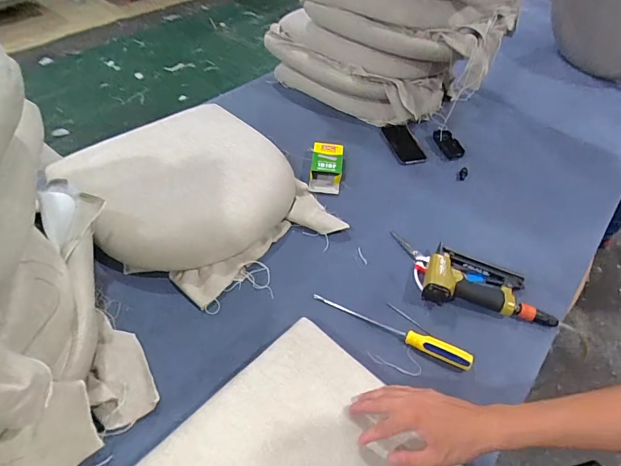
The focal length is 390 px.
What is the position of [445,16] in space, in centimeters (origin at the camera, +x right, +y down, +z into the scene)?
(31.0, -49.9, 89.4)

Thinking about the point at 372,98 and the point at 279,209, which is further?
the point at 372,98

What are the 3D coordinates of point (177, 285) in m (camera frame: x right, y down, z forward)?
(-0.252, 0.100, 0.753)

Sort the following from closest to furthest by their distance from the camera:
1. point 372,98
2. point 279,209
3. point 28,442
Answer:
point 28,442
point 279,209
point 372,98

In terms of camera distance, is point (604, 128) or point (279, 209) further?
point (604, 128)

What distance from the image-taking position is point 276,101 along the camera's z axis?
4.009ft

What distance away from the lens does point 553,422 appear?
0.414m

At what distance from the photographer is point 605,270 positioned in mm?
1719

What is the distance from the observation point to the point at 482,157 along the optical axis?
1039 millimetres

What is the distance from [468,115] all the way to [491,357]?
737 millimetres

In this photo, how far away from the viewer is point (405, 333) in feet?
2.337

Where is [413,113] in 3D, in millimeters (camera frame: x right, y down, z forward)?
(292, -341, 1110)

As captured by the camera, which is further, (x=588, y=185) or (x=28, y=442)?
(x=588, y=185)

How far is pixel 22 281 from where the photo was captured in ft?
1.532

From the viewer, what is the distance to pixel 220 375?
662 millimetres

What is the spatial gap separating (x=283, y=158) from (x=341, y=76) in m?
0.319

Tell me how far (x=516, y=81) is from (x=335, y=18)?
2.304 feet

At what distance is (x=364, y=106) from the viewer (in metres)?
1.126

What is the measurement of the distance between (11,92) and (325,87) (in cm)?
84.2

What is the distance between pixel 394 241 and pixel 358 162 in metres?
0.274

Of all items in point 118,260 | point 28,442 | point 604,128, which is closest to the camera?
point 28,442

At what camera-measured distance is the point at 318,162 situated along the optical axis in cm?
96.9

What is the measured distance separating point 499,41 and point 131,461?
1093mm
